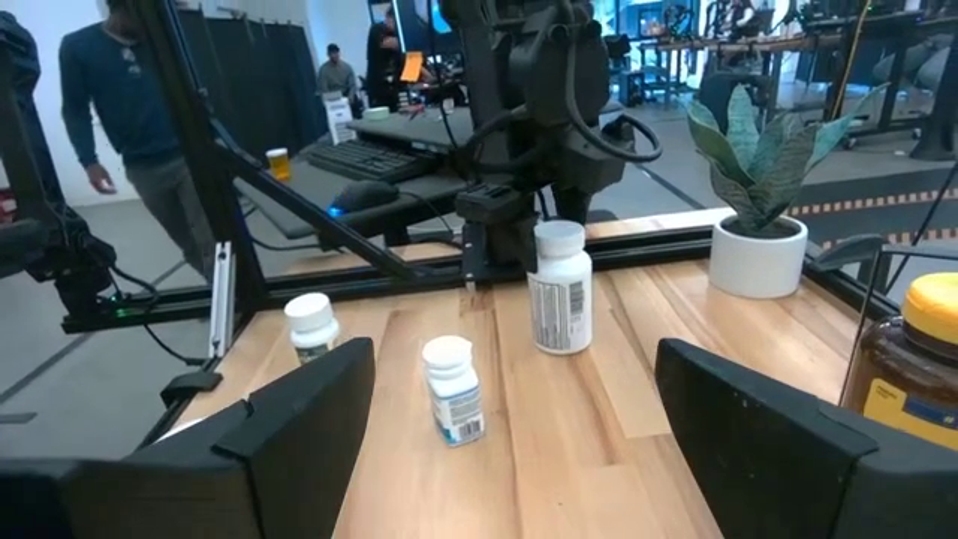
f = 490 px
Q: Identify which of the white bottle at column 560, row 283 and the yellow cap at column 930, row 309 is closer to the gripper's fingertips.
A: yellow cap
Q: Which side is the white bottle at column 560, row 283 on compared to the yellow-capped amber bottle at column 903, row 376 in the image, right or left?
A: left
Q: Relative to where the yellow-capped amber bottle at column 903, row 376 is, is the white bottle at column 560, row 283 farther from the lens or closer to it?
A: farther
